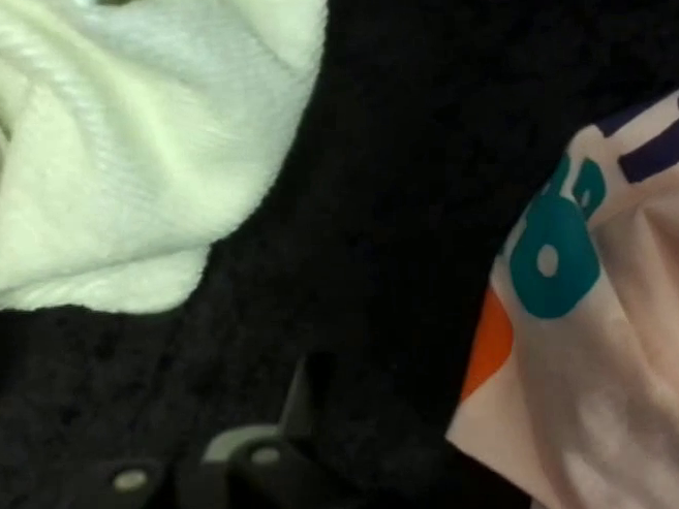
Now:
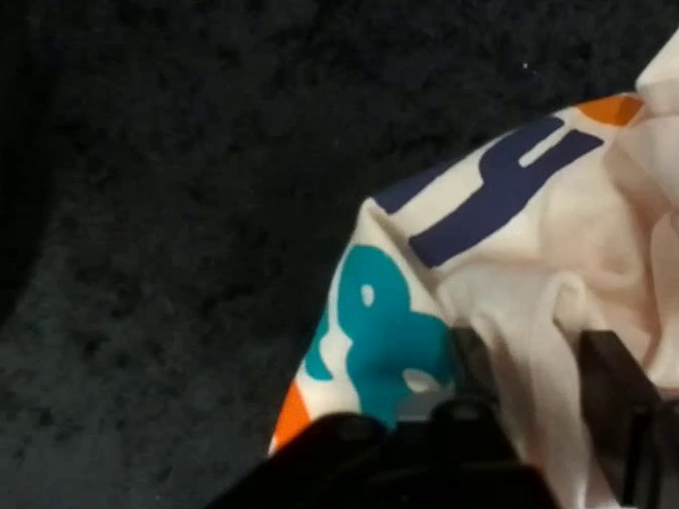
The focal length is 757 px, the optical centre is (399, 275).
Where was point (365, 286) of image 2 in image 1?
[584, 190]
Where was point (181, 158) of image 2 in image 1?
[436, 89]
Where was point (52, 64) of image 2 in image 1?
[343, 8]
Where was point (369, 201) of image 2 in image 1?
[588, 128]
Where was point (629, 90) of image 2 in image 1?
out of view
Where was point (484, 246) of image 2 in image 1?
[678, 167]
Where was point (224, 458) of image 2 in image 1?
[450, 338]
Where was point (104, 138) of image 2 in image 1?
[378, 70]
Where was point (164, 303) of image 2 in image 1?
[414, 207]
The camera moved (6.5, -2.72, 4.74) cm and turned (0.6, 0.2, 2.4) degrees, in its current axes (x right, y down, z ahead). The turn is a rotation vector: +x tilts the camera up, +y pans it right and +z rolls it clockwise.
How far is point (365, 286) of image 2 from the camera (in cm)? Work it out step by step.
Match in image 1: (584, 190)
Lens distortion: small
With the camera's turn undone = (584, 190) rotated by (-0.6, -0.2, -2.4) degrees = (577, 190)
Shift in x = 577 - 365 = 212 px
Pixels from centre = 577 - 399 = 178 px
Depth = (focal length * move right - pixels from centre * move ahead) / shift = (757 * 6.5 - 178 * 4.74) / 212 = (4920.5 - 843.72) / 212 = 4076.78 / 212 = 19.2 cm
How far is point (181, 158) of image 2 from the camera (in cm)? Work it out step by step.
Match in image 1: (436, 89)
Lens distortion: small
With the camera's turn undone = (436, 89) rotated by (-0.6, -0.2, -2.4) degrees = (426, 96)
Shift in x = 426 - 181 = 245 px
Pixels from centre = 426 - 399 = 27 px
Depth = (focal length * move right - pixels from centre * move ahead) / shift = (757 * 6.5 - 27 * 4.74) / 245 = (4920.5 - 127.98) / 245 = 4792.52 / 245 = 19.6 cm
